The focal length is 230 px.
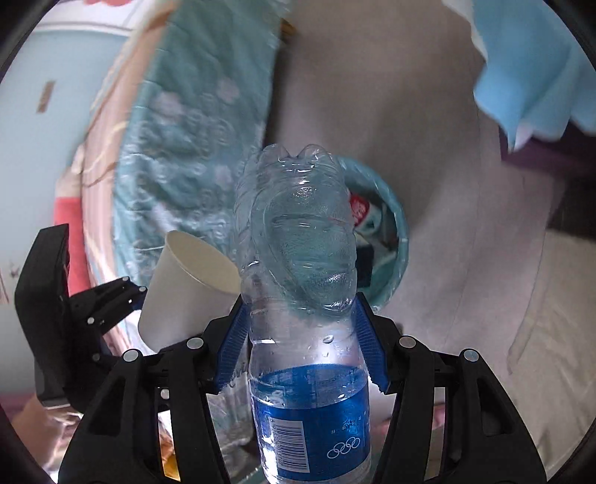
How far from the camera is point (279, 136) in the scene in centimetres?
63.9

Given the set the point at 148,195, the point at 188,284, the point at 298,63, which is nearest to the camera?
the point at 188,284

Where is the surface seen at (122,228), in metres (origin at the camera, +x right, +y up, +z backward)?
(-0.332, 0.027, -0.331)

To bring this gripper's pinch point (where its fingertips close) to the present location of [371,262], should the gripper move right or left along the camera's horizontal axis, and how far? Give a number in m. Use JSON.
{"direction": "right", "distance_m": 0.138}

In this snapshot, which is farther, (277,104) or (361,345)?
(277,104)

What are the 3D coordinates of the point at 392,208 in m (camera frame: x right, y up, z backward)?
(0.112, 0.043, -0.263)

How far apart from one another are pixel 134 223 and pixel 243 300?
35.7cm

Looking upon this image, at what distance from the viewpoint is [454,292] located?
446 millimetres

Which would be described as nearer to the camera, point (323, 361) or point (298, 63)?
point (323, 361)

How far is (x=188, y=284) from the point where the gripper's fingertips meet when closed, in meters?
0.074

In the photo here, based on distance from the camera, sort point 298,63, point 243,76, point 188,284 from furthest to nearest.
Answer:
point 298,63 → point 243,76 → point 188,284

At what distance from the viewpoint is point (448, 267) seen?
0.449 meters

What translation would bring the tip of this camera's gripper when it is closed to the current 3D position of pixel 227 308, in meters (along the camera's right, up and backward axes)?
(-0.054, -0.010, -0.024)

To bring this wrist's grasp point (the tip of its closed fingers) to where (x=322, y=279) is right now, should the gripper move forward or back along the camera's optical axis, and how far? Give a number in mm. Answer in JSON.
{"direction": "back", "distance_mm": 25}

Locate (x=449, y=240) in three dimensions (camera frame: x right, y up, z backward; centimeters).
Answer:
(33.8, 0.7, -44.4)

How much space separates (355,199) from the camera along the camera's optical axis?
41.5 cm

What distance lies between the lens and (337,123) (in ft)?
1.787

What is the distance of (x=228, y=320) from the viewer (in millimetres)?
93

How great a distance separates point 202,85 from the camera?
14.45 inches

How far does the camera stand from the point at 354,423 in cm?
7.7

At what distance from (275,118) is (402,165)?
1.357 feet

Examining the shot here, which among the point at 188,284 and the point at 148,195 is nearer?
the point at 188,284

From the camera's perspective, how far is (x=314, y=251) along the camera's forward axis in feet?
0.356

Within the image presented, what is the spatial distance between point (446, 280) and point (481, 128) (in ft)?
1.231

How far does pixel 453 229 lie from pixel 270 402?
1.686ft

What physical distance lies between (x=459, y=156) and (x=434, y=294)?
1.078 ft

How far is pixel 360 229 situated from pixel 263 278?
1.172ft
